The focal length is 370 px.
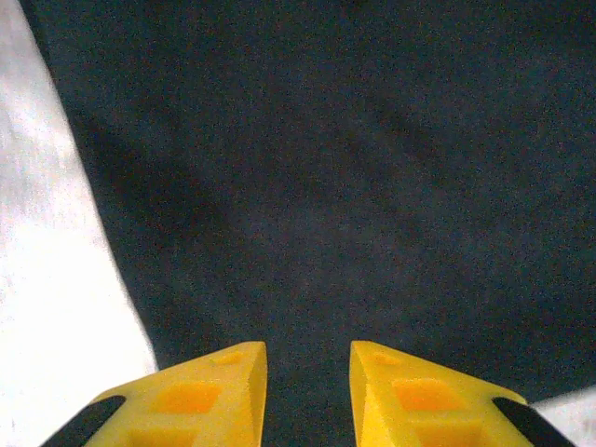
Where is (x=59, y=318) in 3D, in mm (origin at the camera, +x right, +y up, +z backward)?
(-99, -38, -147)

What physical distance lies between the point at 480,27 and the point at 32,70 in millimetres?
162

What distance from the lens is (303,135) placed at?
0.140 meters

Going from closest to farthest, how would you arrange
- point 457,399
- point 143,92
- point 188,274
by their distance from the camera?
point 457,399 < point 143,92 < point 188,274

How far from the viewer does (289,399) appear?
0.172 metres

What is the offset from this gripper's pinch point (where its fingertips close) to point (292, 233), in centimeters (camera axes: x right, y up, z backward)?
(-0.5, 3.1, -5.8)

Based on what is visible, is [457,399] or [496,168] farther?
[496,168]

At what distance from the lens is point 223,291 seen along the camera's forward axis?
0.153 m

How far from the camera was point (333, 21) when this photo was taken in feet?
0.425

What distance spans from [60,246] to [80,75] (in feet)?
0.209

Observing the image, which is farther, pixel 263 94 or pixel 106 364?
pixel 106 364

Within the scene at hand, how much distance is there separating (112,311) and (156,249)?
3.4 centimetres

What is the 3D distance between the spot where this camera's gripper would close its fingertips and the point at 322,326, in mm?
75

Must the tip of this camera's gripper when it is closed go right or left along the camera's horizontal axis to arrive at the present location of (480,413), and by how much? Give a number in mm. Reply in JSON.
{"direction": "right", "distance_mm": 27}

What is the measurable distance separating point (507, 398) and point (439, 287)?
0.365 ft

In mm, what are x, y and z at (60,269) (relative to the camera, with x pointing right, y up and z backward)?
(-95, -18, -142)

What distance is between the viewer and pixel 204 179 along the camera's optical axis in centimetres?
13.9

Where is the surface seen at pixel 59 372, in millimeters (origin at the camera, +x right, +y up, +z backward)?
(-103, -63, -153)

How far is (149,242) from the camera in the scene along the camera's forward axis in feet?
0.468

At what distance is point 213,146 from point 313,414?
133 mm

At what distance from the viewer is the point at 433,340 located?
17.8cm

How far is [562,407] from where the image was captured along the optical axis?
210mm

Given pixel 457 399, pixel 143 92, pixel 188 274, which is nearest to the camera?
pixel 457 399

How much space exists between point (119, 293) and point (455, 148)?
0.150 metres

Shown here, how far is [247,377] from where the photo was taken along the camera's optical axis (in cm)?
7.0

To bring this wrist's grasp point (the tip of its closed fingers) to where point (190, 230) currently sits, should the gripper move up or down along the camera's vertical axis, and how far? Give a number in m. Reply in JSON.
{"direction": "up", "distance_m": 0.033}

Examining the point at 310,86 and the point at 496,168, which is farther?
the point at 496,168
